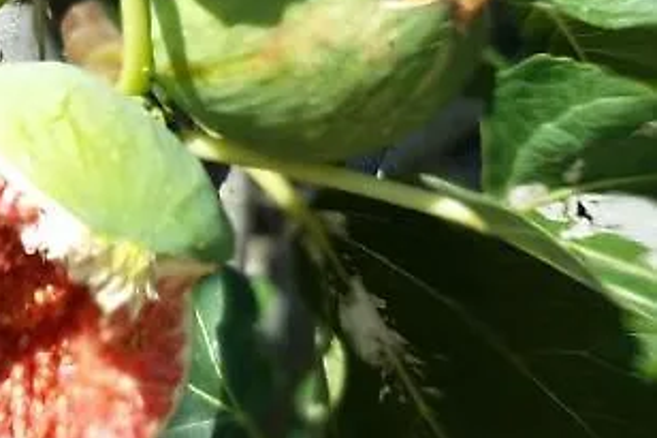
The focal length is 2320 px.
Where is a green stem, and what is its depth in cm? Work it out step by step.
Location: (346, 182)
Endpoints: (188, 142), (485, 221)
Apparent size = √((485 − 188)² + (221 − 142)²) = 307 px
True size ≈ 4.7 cm
Depth = focal length × true size / apparent size = 2320 × 4.7 / 307 = 35.5 cm
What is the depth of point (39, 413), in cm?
33.0
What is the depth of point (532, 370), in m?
0.386
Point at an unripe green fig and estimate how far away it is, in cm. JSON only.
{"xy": [323, 22], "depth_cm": 32.1}
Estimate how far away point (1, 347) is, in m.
0.339
